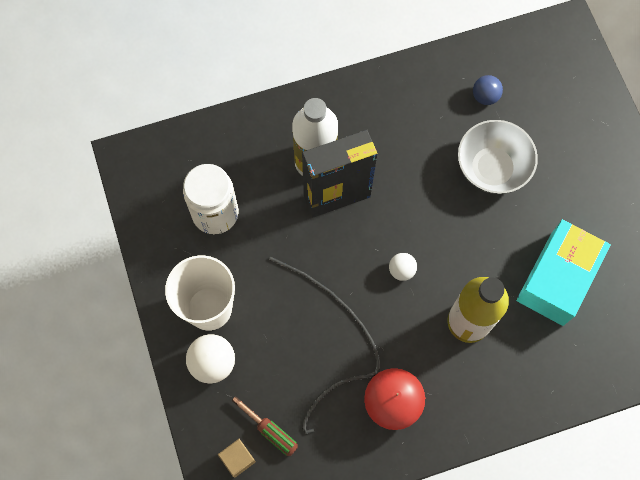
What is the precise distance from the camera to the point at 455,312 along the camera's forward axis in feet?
4.06

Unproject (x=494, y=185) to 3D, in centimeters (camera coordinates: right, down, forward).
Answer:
(26.0, -8.1, 136.9)

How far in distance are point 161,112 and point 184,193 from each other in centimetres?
91.0

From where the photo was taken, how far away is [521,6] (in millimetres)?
2215

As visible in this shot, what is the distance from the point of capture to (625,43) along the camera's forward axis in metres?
2.19

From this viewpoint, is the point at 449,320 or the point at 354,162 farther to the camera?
the point at 449,320

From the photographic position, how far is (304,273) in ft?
4.35

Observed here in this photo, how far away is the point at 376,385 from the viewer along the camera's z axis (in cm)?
121.8

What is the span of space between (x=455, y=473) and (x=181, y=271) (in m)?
0.91

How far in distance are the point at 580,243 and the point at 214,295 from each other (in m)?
0.52

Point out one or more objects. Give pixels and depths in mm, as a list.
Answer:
- ball (210, 358): 1227 mm
- box (563, 273): 1269 mm

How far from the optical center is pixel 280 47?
85.78 inches

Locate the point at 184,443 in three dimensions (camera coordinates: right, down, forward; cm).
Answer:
(-18.6, 27.9, 125.8)

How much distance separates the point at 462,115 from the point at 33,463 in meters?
1.14

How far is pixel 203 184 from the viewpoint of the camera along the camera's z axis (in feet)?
4.10

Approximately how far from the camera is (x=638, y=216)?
1361 millimetres

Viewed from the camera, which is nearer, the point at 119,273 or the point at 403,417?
the point at 403,417

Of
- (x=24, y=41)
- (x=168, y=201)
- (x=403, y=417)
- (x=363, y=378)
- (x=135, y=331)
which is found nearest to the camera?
(x=403, y=417)
